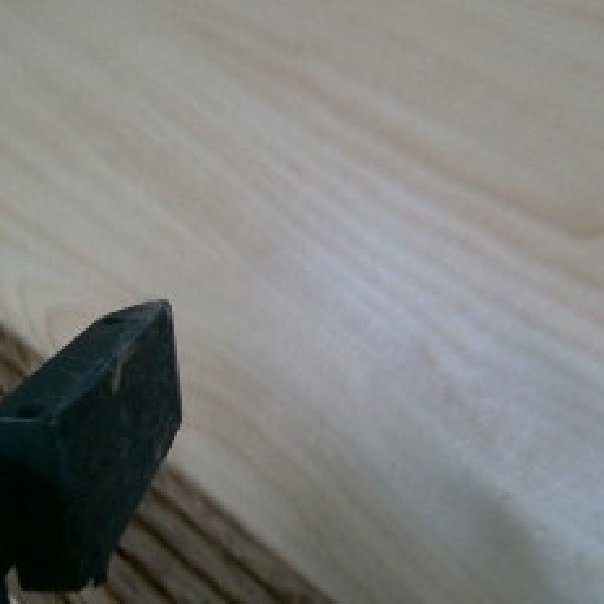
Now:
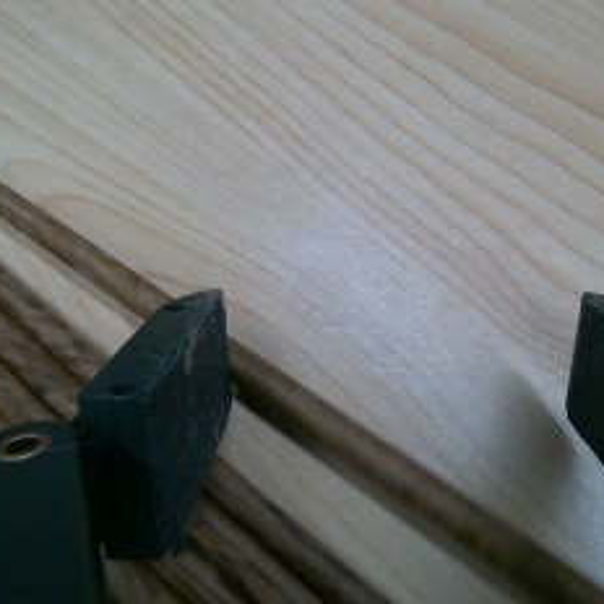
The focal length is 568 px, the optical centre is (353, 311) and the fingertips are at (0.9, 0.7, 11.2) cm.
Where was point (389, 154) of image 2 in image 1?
[329, 254]
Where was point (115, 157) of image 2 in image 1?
[106, 272]
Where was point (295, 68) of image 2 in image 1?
[253, 185]
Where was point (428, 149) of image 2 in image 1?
[363, 247]
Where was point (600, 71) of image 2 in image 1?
[513, 164]
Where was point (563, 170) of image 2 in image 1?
[477, 257]
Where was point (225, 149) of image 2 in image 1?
[194, 261]
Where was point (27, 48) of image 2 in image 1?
[38, 185]
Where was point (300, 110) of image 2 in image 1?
[257, 221]
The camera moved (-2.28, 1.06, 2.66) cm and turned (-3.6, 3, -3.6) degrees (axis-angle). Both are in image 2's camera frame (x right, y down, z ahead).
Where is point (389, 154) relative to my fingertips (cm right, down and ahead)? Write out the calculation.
Same point in image 1: (329, 254)
Lens distortion: small
With the camera's turn undone = (329, 254) rotated by (3.6, -3, 3.6) degrees = (304, 215)
Disparity in x = 304 - 389 = -85 px
Pixels from centre = 304 - 353 = -49 px
Depth = (focal length · move right - pixels from centre · move ahead) / disparity = (568 · (-2.28) - (-49) · 2.66) / (-85) = (-1295.04 - (-130.34)) / (-85) = -1164.7 / (-85) = 13.7 cm
Right of the camera = (x - centre x) · depth / focal length = (389 - 353) · 13.7 / 568 = 0.9 cm
Down from the camera = (y - centre y) · depth / focal length = (154 - 311) · 13.7 / 568 = -3.8 cm
Offset = (right, down, depth) - fingertips = (0.9, -3.8, 13.7) - (0.9, 0.7, 11.2) = (0.0, -4.5, 2.5) cm
Would the fingertips close on that exact spot? no
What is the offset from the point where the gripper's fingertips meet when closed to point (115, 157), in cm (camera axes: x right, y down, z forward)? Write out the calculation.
Same point in image 1: (106, 272)
Lens distortion: small
With the camera's turn undone = (106, 272) rotated by (3.6, -3, 3.6) degrees = (72, 218)
Disparity in y = 218 - 157 = 61 px
Pixels from centre = 218 - 311 = -93 px
Depth = (focal length · move down - pixels from centre · move ahead) / disparity = (568 · 1.06 - (-93) · 2.66) / 61 = (602.08 - (-247.38)) / 61 = 849.46 / 61 = 13.9 cm
Right of the camera = (x - centre x) · depth / focal length = (115 - 353) · 13.9 / 568 = -5.8 cm
Down from the camera = (y - centre y) · depth / focal length = (157 - 311) · 13.9 / 568 = -3.8 cm
Offset = (right, down, depth) - fingertips = (-5.8, -3.8, 13.9) - (0.9, 0.7, 11.2) = (-6.7, -4.5, 2.7) cm
Would the fingertips close on that exact spot? no
